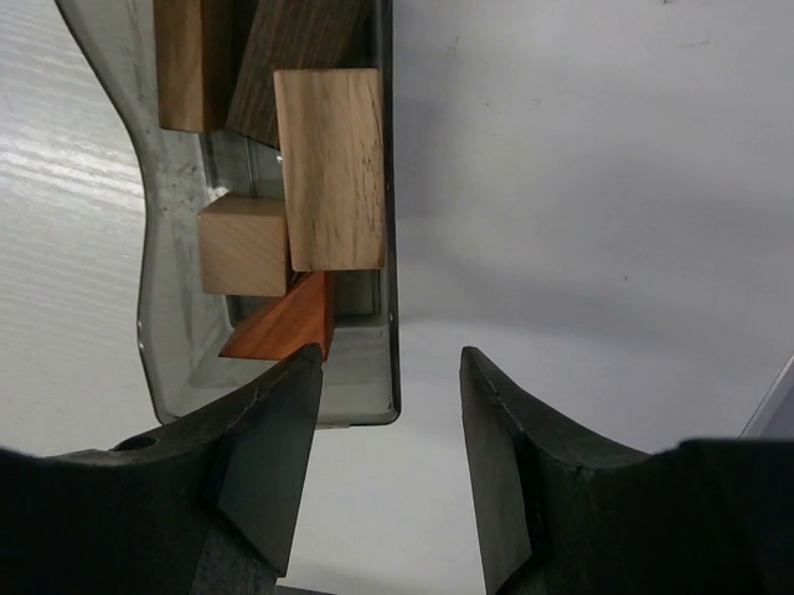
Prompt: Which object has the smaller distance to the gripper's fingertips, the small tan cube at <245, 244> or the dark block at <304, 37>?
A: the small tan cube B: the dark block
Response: A

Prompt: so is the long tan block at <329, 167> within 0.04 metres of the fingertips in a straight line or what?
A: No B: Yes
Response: A

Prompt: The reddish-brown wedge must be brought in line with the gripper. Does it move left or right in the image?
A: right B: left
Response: A

